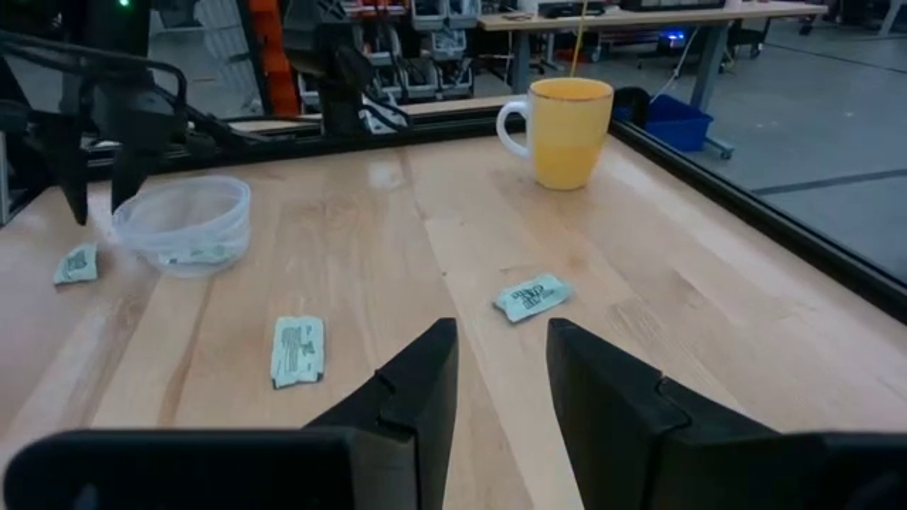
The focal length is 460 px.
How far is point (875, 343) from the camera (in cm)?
30.1
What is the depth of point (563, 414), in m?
0.093
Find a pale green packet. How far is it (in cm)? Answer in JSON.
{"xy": [525, 299], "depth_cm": 34.4}
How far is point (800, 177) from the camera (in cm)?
226.7
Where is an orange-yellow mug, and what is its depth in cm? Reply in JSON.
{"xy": [564, 108], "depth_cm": 43.8}
